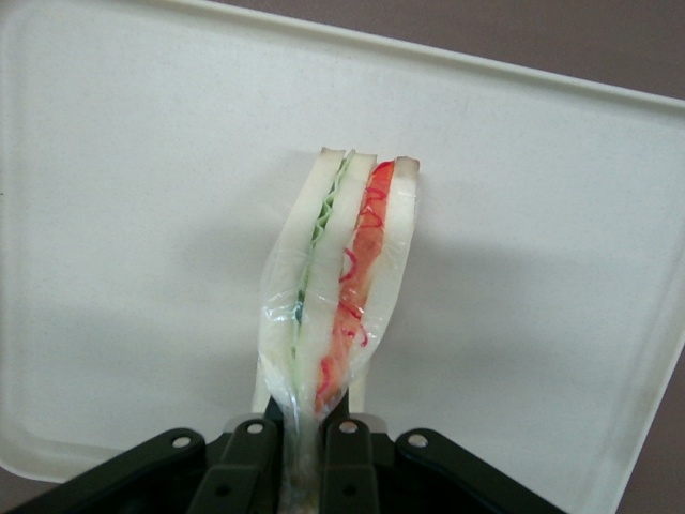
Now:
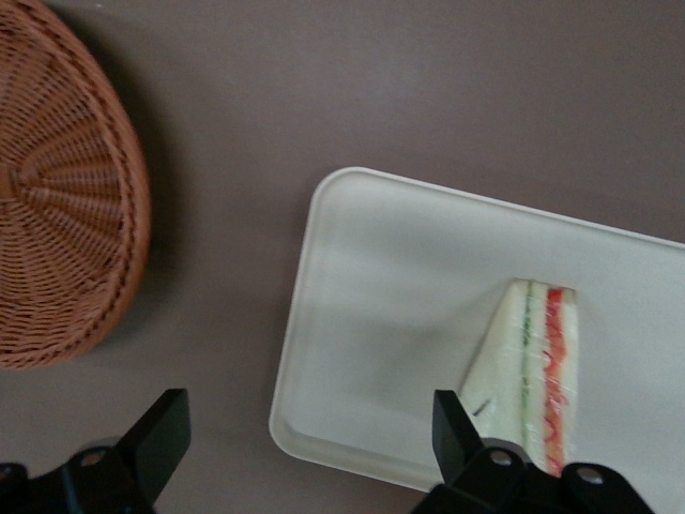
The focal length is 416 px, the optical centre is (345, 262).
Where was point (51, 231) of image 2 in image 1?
out of view
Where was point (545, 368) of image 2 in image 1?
[342, 277]
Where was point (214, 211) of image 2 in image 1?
out of view
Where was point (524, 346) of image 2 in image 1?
[317, 245]
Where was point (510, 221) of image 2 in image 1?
[296, 61]
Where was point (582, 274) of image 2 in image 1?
[417, 143]
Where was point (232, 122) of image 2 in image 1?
out of view
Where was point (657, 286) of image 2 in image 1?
[525, 155]
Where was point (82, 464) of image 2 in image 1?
on the gripper
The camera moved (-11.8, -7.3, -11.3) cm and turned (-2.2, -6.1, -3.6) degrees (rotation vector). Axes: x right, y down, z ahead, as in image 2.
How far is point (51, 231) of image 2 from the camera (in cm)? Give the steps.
Match in image 1: out of view, so can't triangulate
Estimated depth ≈ 33.7 cm
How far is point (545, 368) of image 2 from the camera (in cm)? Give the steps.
Match in image 1: (342, 277)
Lens distortion: small
Corrected for the turn = (342, 277) rotated by (2.2, 6.1, 3.6) degrees = (386, 262)
Parallax in x = 386 − 545 = -159 px
Pixels from centre = 386 − 345 = 41 px
Depth = (focal length × move right − pixels from centre × move ahead) ÷ parallax = (416 × (-11.8) − 41 × (-11.3)) ÷ (-159) = (-4908.8 − (-463.3)) ÷ (-159) = -4445.5 ÷ (-159) = 28.0 cm
